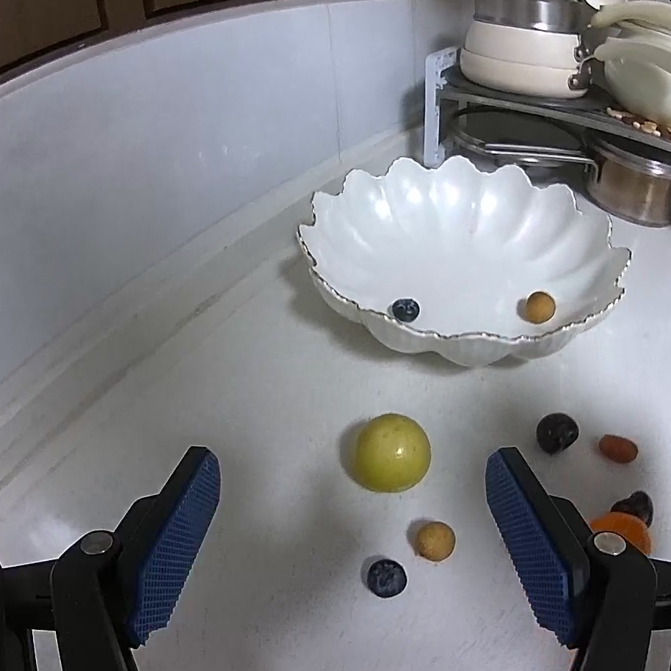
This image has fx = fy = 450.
Which of the blueberry at (387, 577) or the yellow-green round fruit at (392, 458) has the larger y coordinate if y increases upward in the image?
the yellow-green round fruit
Suppose you trimmed away the right half of the picture. Would most of the white scalloped bowl at (461, 239) remain?
no
